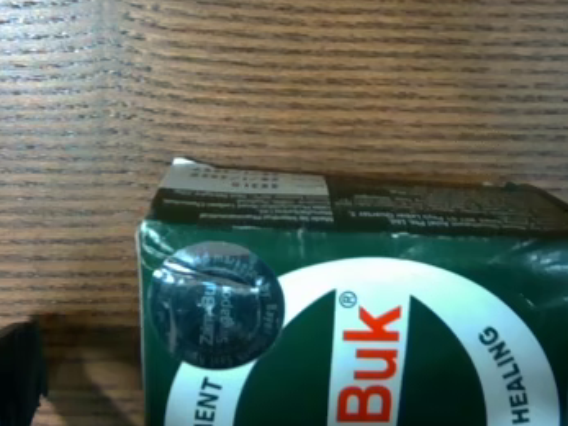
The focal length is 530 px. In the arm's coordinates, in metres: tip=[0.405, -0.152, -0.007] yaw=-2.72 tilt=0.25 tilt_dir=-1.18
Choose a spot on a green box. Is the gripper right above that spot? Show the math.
Green box: pixel (372, 308)
Where the gripper would land: (297, 350)
Gap right in the image ~ 0.010 m
Gap up in the image ~ 0.018 m
Image right, in the arm's axes = (cos(yaw), sin(yaw)) = (cos(-2.72), sin(-2.72)) = (-0.912, -0.409)
Image up, in the arm's axes = (-sin(yaw), cos(yaw)) = (0.409, -0.912)
Move = gap right * image right + gap up * image up = 0.010 * (-0.912, -0.409) + 0.018 * (0.409, -0.912) = (-0.002, -0.021) m
New position = tip + move = (0.405, -0.152) + (-0.002, -0.021) = (0.403, -0.173) m
Distance to move = sqrt((-0.002)**2 + (-0.021)**2) = 0.021 m
Lined up (within 0.02 m)? 0.021 >= 0.02, so no
